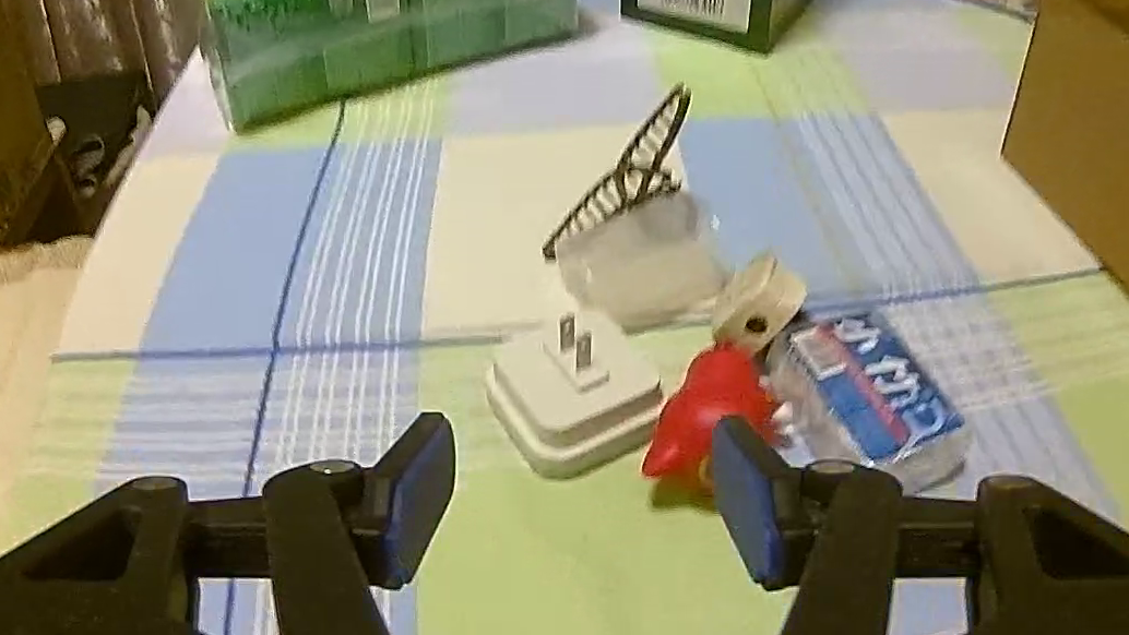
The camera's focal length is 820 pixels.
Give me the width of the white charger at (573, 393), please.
It's about 6.3 cm across.

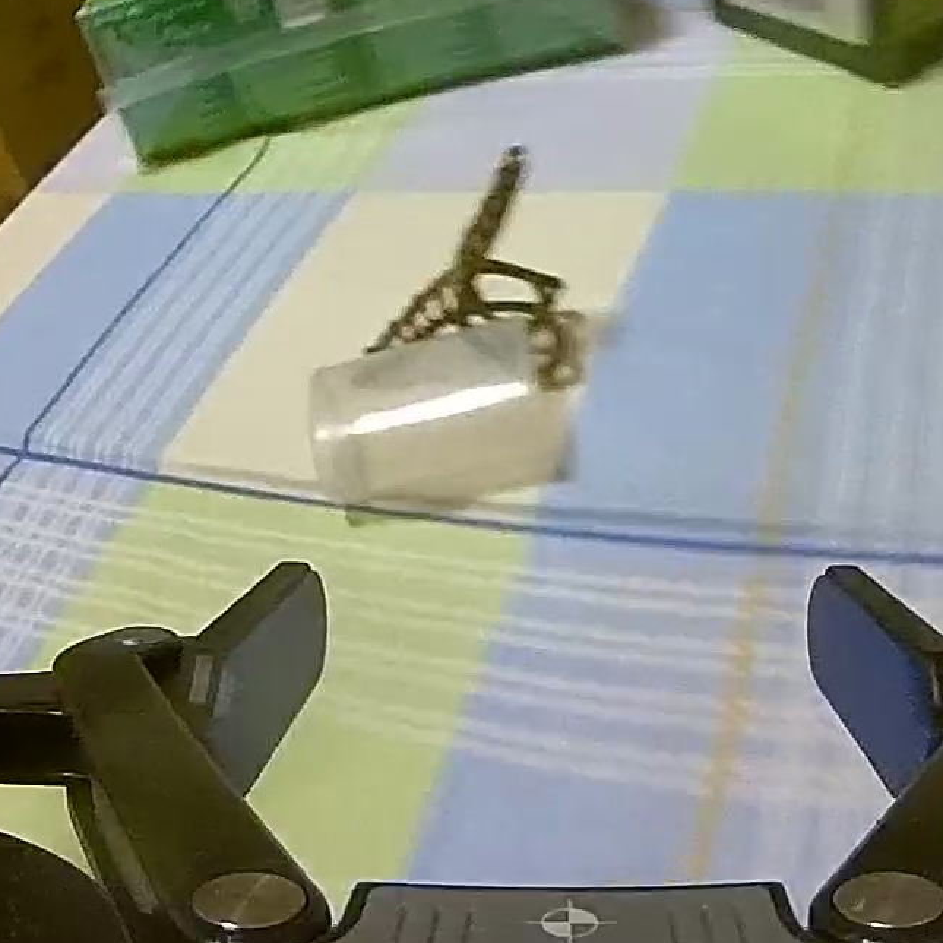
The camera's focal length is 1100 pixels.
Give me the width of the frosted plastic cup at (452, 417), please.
It's about 5.3 cm across.

